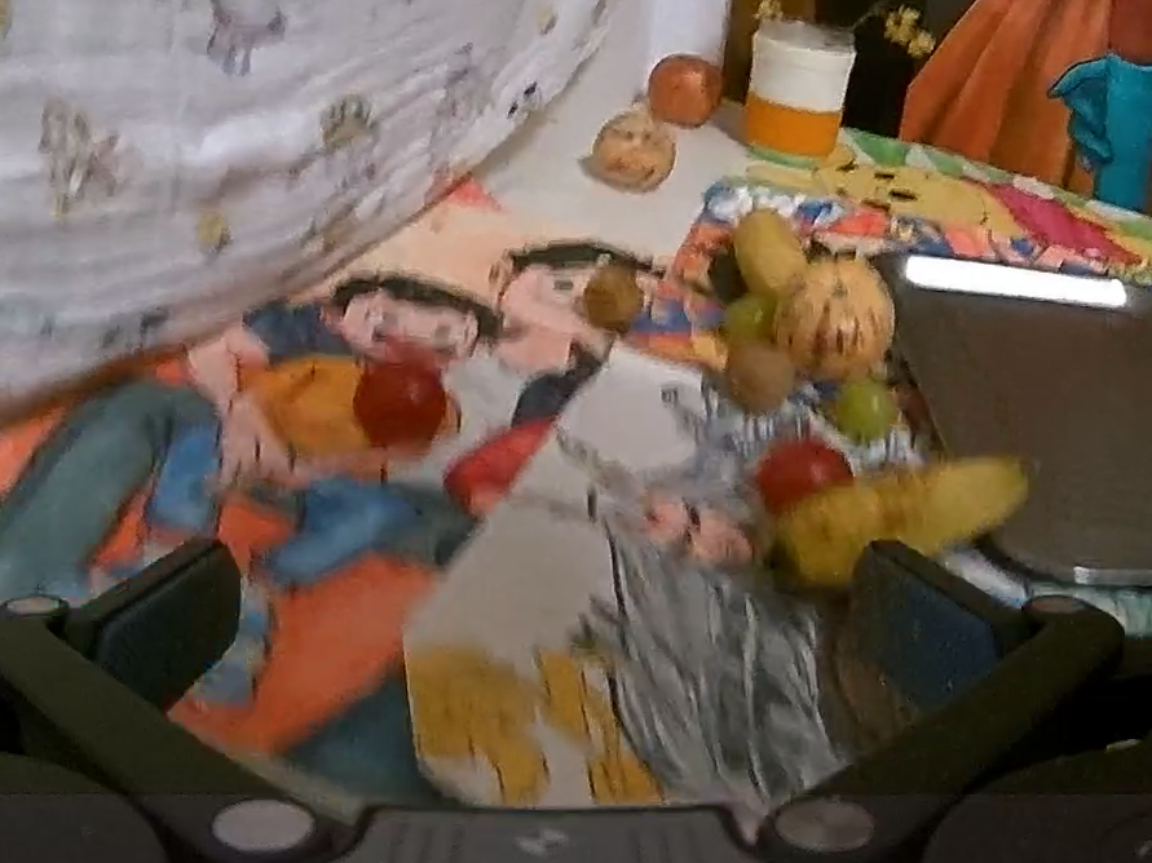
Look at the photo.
Listing them right to left as the camera sees them, which should I name first, the red tomato at pixel <400, 399> or the banana?
The banana
If the apple stays put and the drawings is nudged sideways toward it, is the drawings nudged right or left?
Right
If the red tomato at pixel <400, 399> and the green grape at pixel <865, 410> swapped places, on which side of the red tomato at pixel <400, 399> would the green grape at pixel <865, 410> then be in the image, right or left?
Left
Gust hitting the banana on its centre-facing side: would it move right or left in the photo?
Right
Which of the orange-and-white jar or the red tomato at pixel <400, 399> could a straight wire from the camera reach using the shorter length?
The red tomato
To push the tray at pixel <1116, 428> off the nearer of the photo's left and right edges, which side of it do I poke, left or right?
Left
